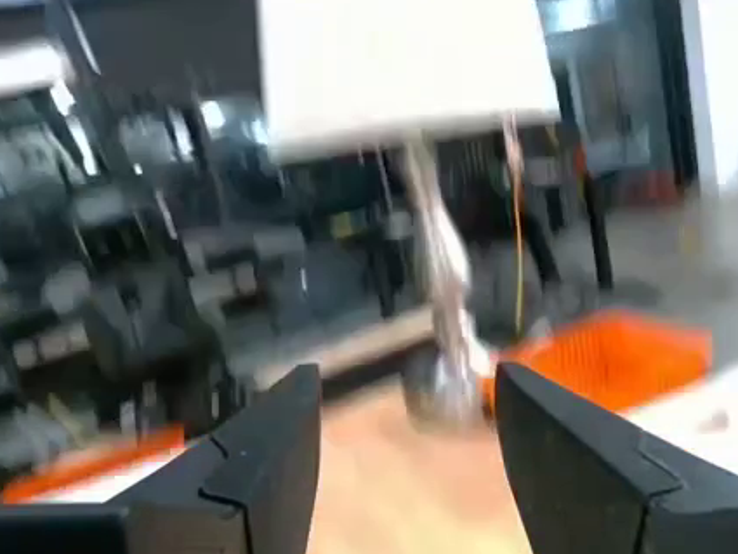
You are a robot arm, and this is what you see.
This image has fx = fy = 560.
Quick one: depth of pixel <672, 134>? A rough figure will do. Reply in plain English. Approximately 4.25 metres.
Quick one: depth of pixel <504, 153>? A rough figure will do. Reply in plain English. Approximately 2.70 metres.
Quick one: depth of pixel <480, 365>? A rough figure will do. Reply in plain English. Approximately 0.54 metres.
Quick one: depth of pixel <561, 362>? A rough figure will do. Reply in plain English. Approximately 0.51 metres.
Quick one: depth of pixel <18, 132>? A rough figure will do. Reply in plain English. Approximately 2.84 metres.
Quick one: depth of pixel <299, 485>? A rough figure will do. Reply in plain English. Approximately 0.08 metres.
